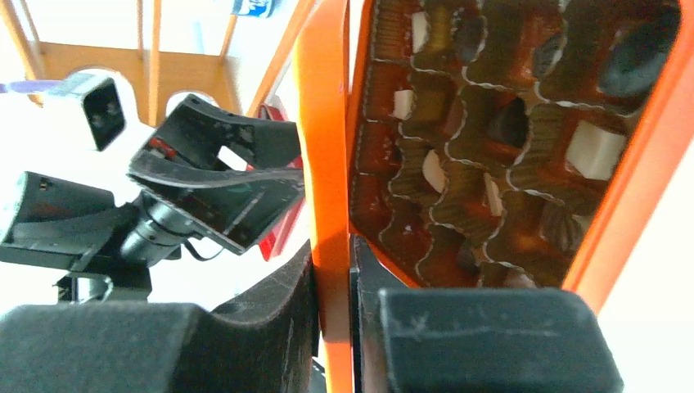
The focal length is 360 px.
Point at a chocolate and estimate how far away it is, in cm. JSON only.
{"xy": [506, 130], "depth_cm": 21.5}
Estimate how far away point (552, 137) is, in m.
0.183
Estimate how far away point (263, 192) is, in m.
0.254
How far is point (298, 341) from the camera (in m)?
0.075
